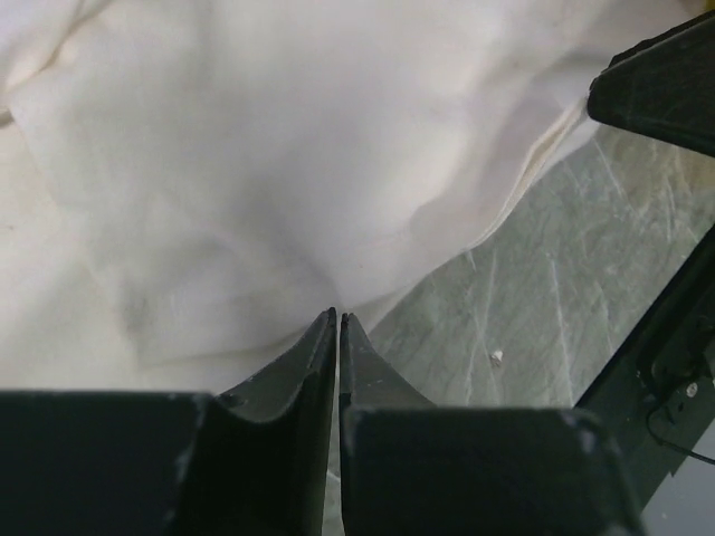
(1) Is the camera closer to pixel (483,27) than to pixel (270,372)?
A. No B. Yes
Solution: A
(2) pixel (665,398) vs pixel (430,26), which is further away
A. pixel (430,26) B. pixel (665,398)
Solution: B
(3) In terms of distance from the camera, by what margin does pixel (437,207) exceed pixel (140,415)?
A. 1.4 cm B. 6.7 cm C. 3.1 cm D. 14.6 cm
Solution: D
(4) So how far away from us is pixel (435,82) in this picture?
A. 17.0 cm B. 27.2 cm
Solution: A
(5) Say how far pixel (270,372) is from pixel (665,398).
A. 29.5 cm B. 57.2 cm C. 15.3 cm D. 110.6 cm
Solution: A
